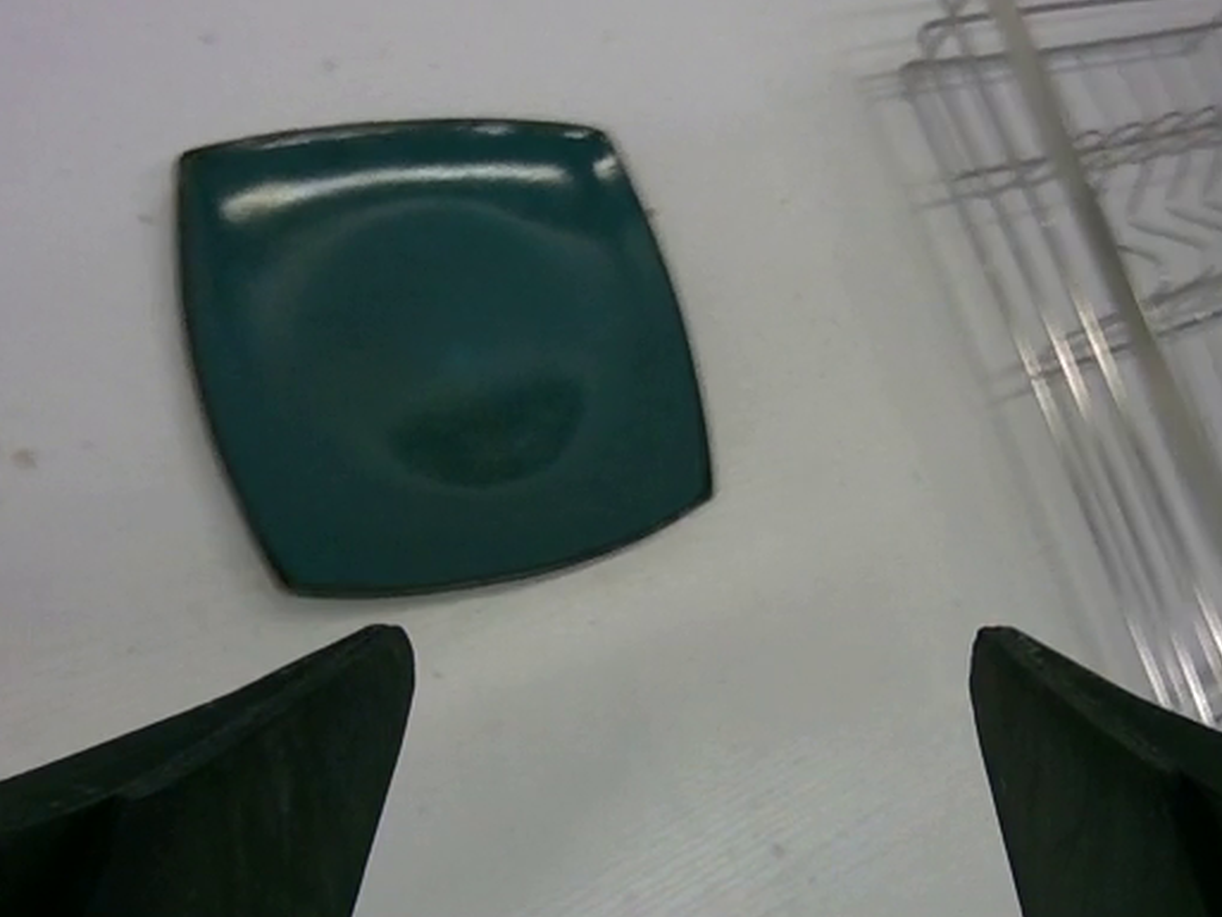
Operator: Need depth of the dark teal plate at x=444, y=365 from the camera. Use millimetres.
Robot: Depth: 350 mm.
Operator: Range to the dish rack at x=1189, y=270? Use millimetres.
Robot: 593 mm, roughly.
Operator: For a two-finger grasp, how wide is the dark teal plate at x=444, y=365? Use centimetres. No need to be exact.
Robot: I'd say 18 cm.
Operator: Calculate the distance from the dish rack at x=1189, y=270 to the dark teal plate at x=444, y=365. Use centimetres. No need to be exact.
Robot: About 48 cm apart.
